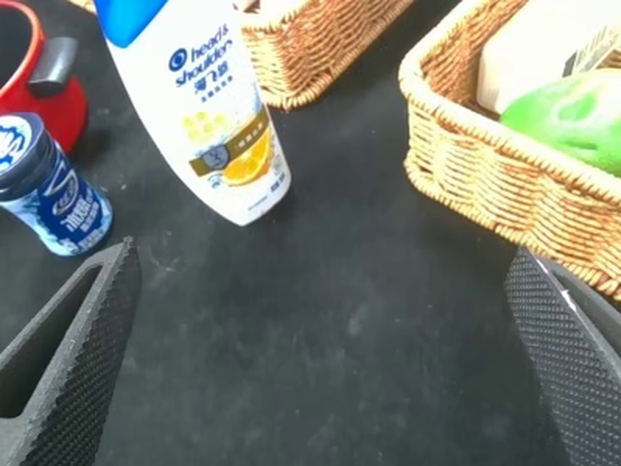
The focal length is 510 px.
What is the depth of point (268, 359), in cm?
26.1
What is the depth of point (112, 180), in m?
0.350
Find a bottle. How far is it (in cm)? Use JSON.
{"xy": [173, 38], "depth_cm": 20.3}
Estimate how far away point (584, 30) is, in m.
0.251
